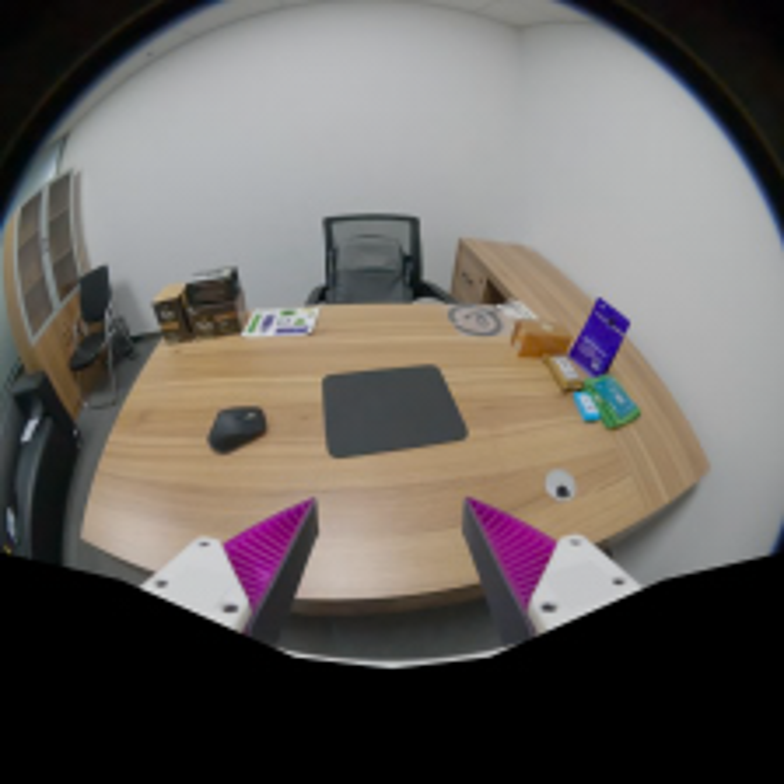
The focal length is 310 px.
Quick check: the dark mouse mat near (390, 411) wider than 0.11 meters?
Yes.
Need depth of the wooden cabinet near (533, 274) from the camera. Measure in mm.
Maybe 1203 millimeters.
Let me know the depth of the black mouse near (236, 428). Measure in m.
It's 0.481 meters away.
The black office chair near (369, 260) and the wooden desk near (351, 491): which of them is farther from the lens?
Farther: the black office chair
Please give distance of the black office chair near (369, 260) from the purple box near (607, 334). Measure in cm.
90.6 centimeters
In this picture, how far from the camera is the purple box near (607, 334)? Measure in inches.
Roughly 25.4 inches.
